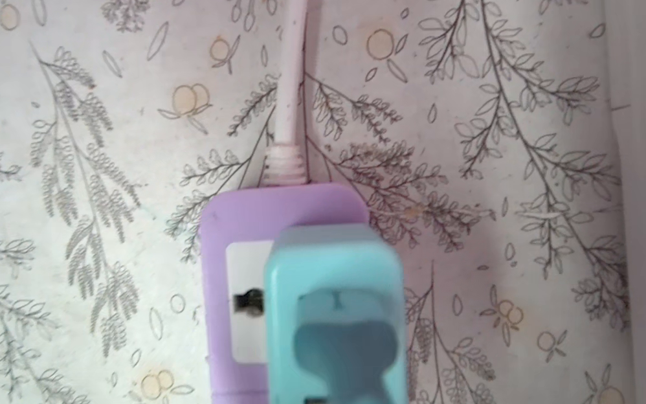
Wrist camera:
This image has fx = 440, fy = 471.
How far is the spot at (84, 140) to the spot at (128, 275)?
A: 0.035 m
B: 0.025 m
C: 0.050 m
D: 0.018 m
C
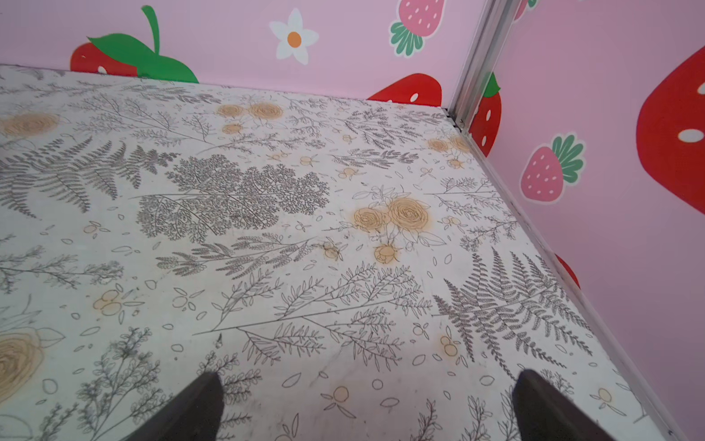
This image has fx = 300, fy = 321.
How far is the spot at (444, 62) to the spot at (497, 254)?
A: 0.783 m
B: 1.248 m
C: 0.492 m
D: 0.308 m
D
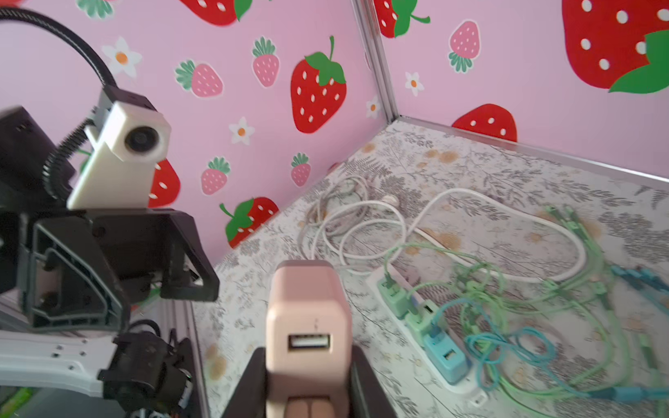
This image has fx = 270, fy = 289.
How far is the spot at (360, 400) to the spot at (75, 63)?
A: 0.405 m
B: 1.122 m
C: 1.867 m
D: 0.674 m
D
